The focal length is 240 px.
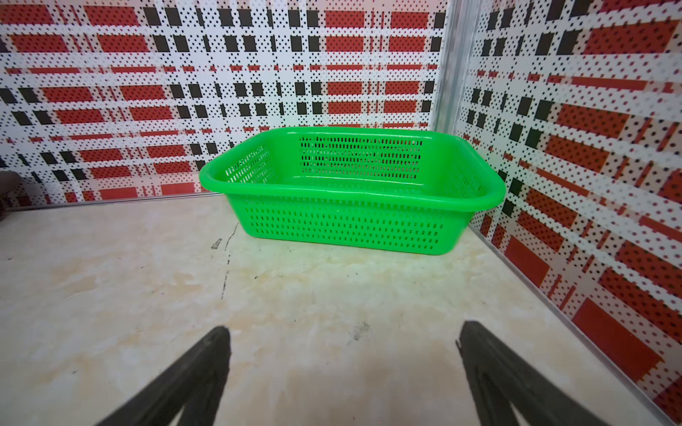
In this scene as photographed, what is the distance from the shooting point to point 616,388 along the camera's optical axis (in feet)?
0.638

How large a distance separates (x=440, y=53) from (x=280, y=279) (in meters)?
0.479

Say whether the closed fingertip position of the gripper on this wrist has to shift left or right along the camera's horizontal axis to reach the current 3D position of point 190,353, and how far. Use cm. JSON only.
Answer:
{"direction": "left", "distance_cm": 5.0}

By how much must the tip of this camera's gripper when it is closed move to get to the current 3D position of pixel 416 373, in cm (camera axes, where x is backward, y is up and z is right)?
(-10.8, -7.9, 6.4)

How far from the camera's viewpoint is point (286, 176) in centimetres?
51.7

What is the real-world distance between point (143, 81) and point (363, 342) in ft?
1.754

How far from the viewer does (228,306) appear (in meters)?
0.260

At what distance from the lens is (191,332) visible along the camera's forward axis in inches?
9.26

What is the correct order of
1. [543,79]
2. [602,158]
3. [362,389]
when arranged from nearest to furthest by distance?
1. [362,389]
2. [602,158]
3. [543,79]

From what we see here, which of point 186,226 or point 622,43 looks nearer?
point 622,43

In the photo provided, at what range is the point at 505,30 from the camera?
0.358 m

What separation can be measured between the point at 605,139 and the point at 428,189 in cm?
25.6

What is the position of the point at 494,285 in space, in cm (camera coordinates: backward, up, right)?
(-28.5, -8.3, 18.2)

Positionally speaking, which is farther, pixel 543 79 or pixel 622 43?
pixel 543 79

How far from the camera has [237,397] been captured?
0.188 meters

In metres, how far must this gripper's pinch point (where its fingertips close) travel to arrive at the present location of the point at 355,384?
0.131

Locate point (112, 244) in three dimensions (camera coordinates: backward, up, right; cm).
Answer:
(-35.1, -4.7, -33.8)

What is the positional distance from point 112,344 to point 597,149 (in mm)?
521

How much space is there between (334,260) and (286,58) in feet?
1.172

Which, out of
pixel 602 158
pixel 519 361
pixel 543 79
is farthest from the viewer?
pixel 543 79

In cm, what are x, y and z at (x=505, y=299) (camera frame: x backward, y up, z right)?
(-26.8, -9.3, 18.4)

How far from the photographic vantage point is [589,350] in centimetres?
22.0

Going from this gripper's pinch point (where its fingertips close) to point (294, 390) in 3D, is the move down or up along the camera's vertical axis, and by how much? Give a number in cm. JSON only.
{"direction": "down", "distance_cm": 8.5}

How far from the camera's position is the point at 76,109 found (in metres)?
0.424

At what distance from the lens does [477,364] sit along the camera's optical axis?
8.5 cm

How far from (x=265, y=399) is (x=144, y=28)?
531 millimetres

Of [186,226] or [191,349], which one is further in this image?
[186,226]
